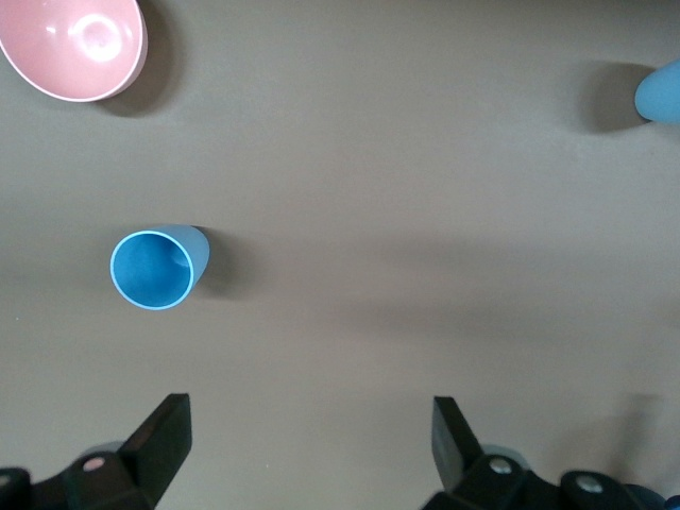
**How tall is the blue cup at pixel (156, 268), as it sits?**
It's 102 millimetres tall.

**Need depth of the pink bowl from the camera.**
Estimated at 429 millimetres.

